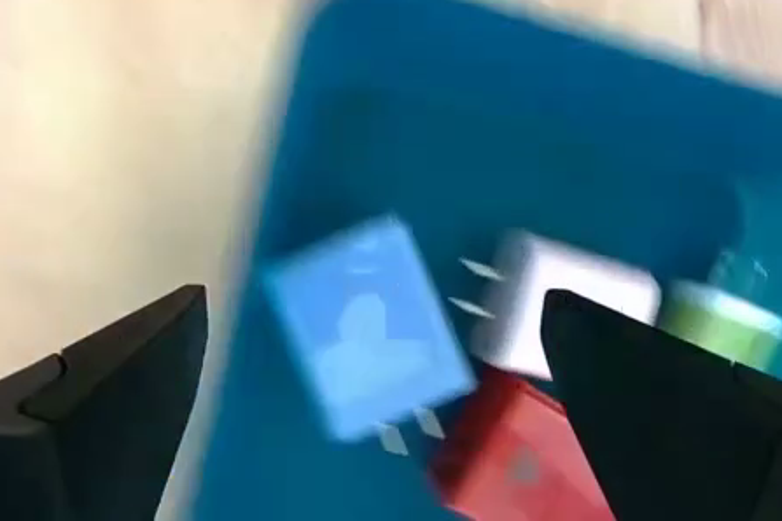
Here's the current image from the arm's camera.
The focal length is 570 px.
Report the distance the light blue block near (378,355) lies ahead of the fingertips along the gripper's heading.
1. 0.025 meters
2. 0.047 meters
2
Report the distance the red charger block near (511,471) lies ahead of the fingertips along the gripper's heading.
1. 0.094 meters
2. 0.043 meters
2
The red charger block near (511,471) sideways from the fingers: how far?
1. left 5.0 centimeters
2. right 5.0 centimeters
2
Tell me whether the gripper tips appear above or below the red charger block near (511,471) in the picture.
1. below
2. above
2
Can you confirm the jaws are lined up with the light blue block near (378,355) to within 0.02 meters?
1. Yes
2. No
2
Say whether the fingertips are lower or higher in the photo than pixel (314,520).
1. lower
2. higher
2
